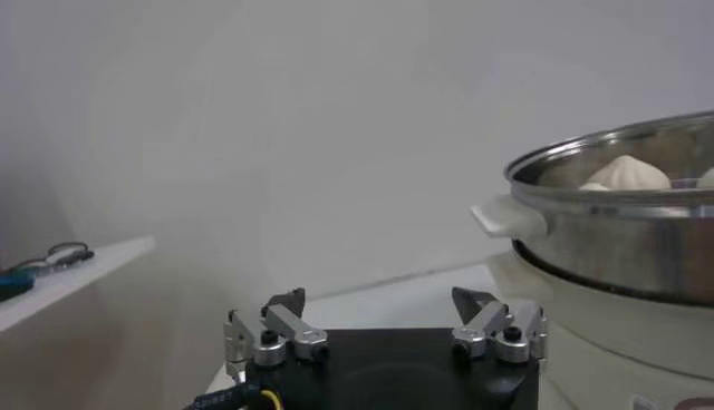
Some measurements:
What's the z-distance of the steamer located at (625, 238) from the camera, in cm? 23.1 centimetres
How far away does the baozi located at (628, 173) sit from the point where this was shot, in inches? 14.3 inches
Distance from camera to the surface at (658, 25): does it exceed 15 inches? yes
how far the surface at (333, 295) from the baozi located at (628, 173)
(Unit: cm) 51.2 centimetres
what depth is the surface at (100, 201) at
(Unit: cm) 69.0 centimetres
